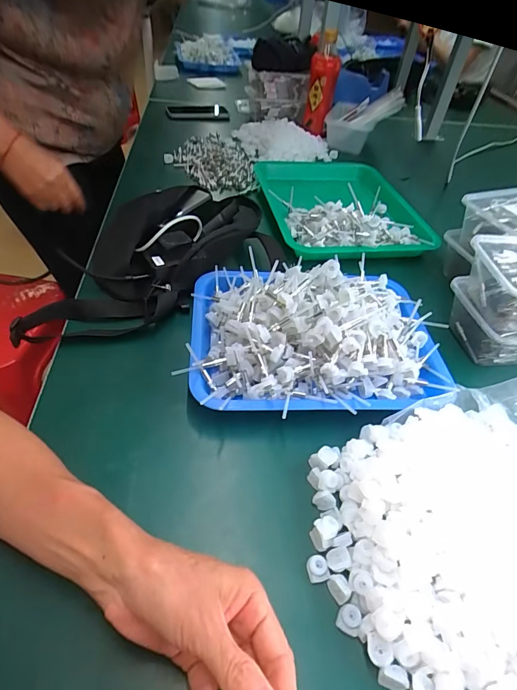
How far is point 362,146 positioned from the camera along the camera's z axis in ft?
3.140

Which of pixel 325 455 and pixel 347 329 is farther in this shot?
pixel 347 329

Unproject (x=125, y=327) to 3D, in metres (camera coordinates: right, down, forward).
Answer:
(-0.163, -0.021, 0.484)

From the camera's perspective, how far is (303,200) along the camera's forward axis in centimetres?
83.0

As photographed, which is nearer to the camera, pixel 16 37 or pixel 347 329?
pixel 347 329

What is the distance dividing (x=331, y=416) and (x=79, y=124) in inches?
25.58

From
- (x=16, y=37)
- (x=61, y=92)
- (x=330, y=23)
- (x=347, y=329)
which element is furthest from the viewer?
(x=330, y=23)

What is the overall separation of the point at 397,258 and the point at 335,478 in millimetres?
412

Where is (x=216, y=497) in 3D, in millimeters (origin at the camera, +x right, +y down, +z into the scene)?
(-38, 136, 352)

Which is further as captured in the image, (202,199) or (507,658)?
(202,199)

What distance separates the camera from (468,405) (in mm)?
416

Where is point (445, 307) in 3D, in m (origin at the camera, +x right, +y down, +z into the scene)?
(0.283, -0.057, 0.597)

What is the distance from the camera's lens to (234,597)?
9.31 inches

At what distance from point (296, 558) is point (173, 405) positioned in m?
0.184

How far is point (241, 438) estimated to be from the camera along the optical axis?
0.398m

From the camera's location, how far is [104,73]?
657mm

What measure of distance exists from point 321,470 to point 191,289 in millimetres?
283

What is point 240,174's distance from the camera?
0.790 metres

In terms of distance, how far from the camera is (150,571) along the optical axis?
226 mm

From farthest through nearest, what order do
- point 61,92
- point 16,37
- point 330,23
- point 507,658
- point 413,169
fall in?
point 413,169 → point 330,23 → point 61,92 → point 16,37 → point 507,658

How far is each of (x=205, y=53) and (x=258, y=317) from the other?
4.642ft

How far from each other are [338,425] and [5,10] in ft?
2.336

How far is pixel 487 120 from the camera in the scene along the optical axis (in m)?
1.106
